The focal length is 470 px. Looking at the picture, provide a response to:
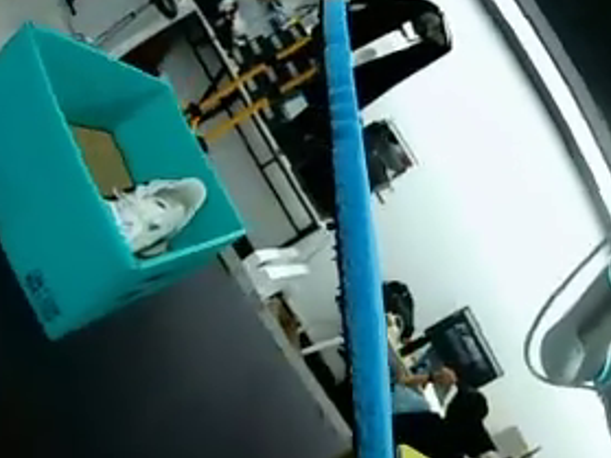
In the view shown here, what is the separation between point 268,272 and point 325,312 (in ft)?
3.042

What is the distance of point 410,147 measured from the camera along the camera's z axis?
291.1cm

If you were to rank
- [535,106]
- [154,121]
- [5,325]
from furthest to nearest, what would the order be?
[535,106] > [154,121] > [5,325]

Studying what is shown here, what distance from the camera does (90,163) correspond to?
65.8 cm

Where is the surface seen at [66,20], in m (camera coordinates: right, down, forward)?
(-1.641, -1.397, 2.581)

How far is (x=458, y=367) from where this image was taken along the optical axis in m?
3.104

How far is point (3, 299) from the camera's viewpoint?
37.9cm

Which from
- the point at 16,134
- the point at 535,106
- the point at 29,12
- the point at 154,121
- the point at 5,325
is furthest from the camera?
the point at 535,106

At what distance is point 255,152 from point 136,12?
1.333 meters

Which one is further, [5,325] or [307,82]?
[307,82]

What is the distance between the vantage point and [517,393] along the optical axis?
311.7 centimetres

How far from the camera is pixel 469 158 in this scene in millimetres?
3091

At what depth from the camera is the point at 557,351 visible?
1.974 ft

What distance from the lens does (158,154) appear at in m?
0.757

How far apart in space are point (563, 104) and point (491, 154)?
642 millimetres

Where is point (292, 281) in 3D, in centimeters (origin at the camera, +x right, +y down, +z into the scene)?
(-9.6, 37.0, 327.2)

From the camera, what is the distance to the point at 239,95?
308.0cm

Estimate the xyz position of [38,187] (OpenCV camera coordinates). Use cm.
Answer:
(-26.2, -4.5, 39.6)

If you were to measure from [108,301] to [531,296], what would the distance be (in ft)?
10.624

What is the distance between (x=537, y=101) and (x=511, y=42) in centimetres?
49.3

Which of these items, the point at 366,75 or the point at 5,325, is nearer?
the point at 5,325

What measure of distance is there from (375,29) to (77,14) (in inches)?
84.19

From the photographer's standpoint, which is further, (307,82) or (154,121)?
(307,82)
